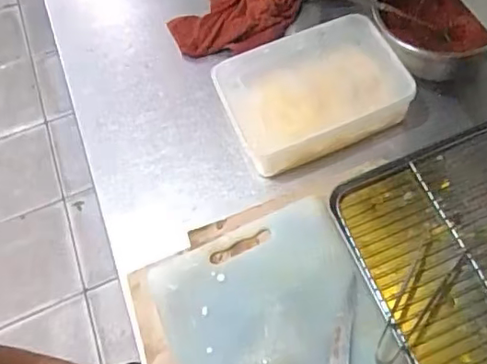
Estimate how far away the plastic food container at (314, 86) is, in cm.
76.7
